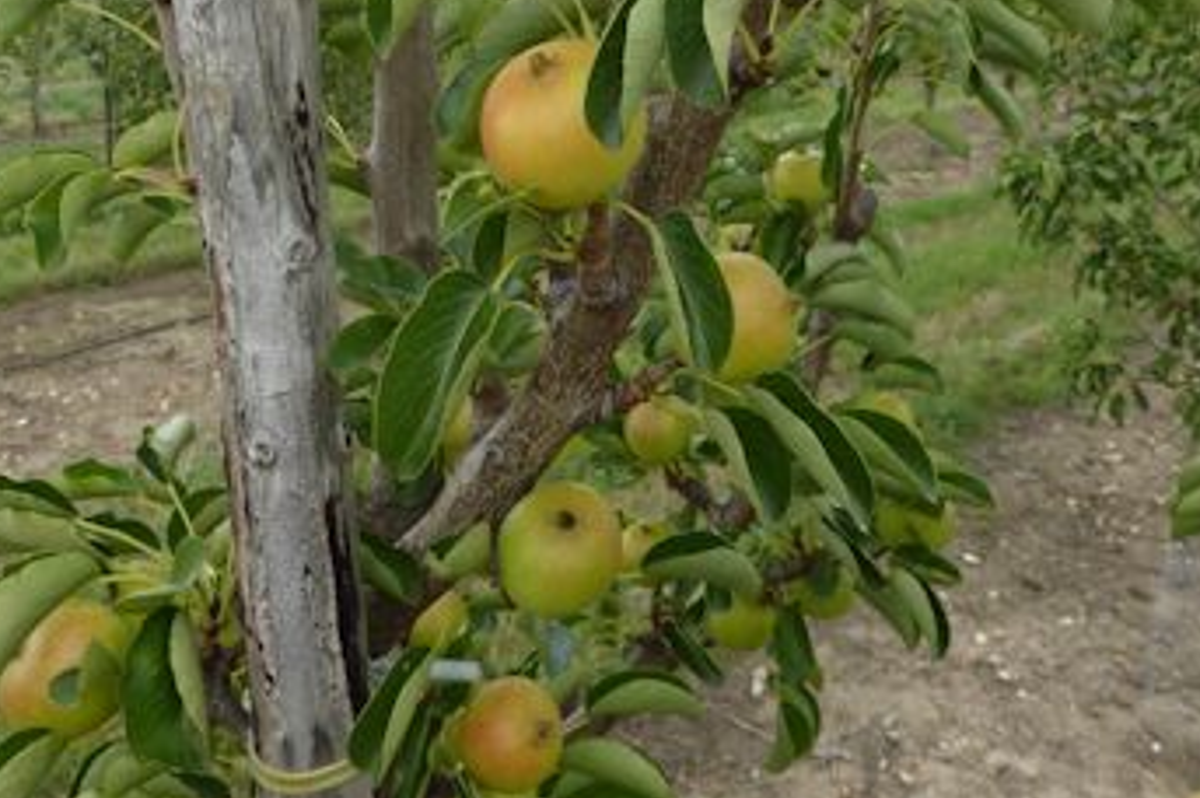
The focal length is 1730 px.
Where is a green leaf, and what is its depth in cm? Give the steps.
Pixel: (432, 369)
Edges: (390, 470), (470, 274)
Size in the image = sqrt((470 - 390)^2 + (470 - 274)^2) = 212 px
True size ≈ 7.8 cm
Depth = focal length * true size / size in the image = 1730 * 7.8 / 212 = 63.7 cm
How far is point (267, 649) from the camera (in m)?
0.71
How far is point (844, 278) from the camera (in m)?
0.95
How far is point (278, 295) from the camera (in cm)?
68.5
